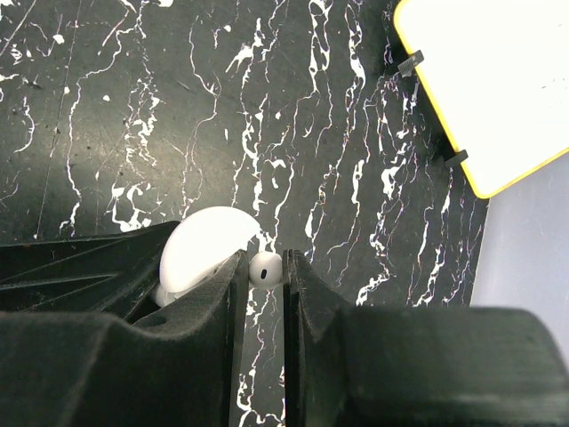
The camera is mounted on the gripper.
### What's the range from the camera to the surface at (320, 257) (cm)?
39.9 centimetres

### which one closer to camera, the surface at (488, 338) or the surface at (20, 256)?
The surface at (488, 338)

### Compute the depth of the surface at (221, 229) in camera coordinates. Give it in cm.
13.5 centimetres

### Depth reading at the surface at (314, 26) (cm)?
36.4 centimetres

### I'm checking: the surface at (252, 53) further than 26 centimetres from the camera?
Yes

### What's the distance to the surface at (548, 21) from the camera position (cm)?
39.6 centimetres

### How far apart, point to point, are the surface at (488, 338) and the surface at (20, 256) (cm)?
15.5 centimetres

